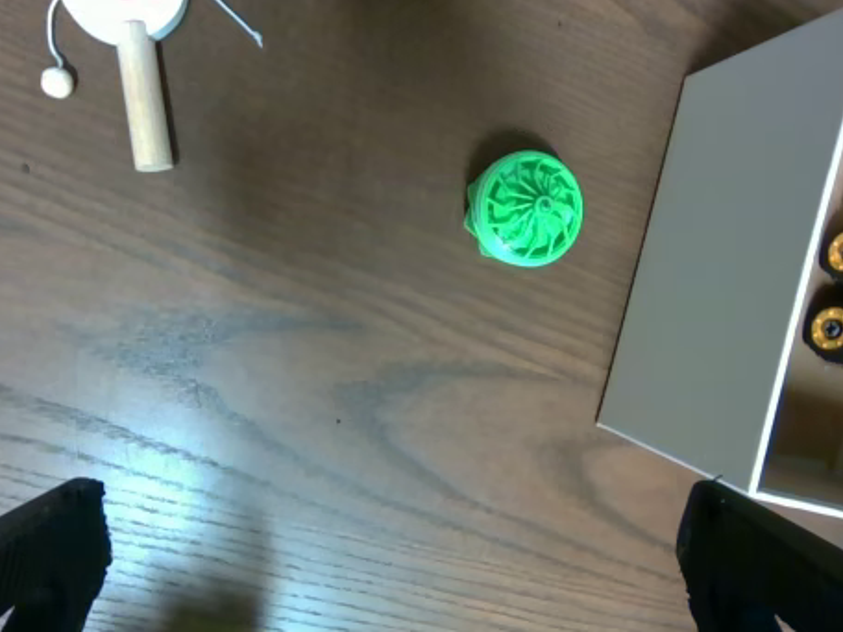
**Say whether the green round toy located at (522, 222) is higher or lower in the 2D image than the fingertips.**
higher

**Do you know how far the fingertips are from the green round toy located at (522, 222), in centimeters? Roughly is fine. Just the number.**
19

